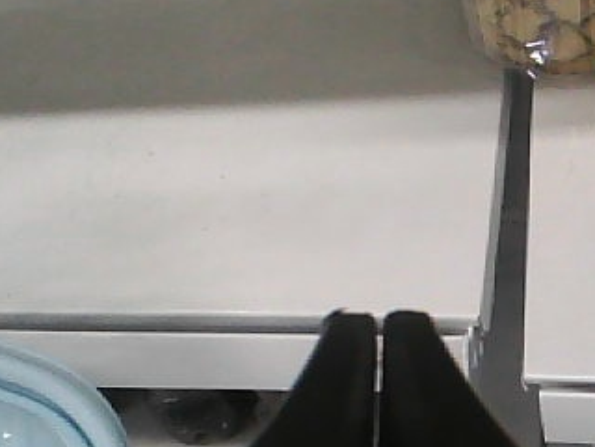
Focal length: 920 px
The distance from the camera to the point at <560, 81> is 41.2cm.
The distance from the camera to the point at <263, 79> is 48.1cm.
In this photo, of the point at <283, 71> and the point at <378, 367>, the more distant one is the point at <283, 71>.
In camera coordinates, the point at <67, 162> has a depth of 47.2cm.
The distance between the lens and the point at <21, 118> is 51.4cm.
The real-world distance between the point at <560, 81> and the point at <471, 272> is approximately 11.8cm.
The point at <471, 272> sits 35.0cm from the camera.
